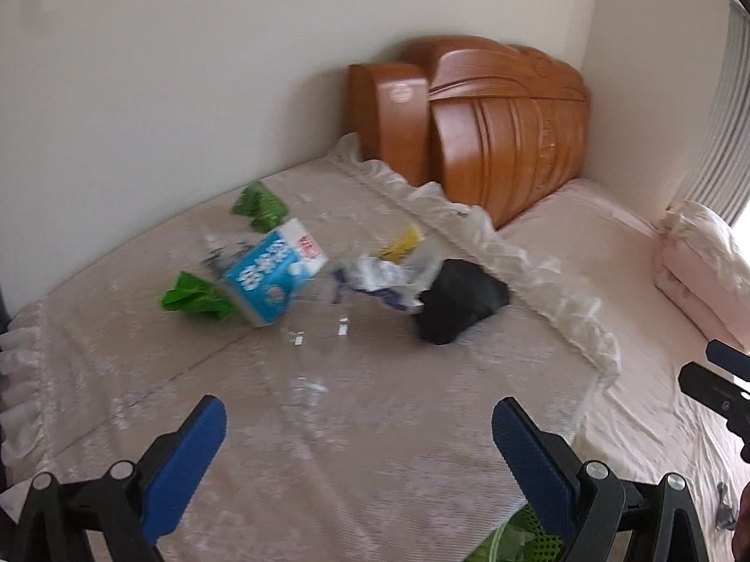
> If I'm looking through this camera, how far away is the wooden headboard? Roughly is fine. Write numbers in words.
six hundred twenty-nine millimetres
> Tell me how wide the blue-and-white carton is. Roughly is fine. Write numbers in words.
sixty-two millimetres
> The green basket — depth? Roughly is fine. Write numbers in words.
five hundred forty millimetres
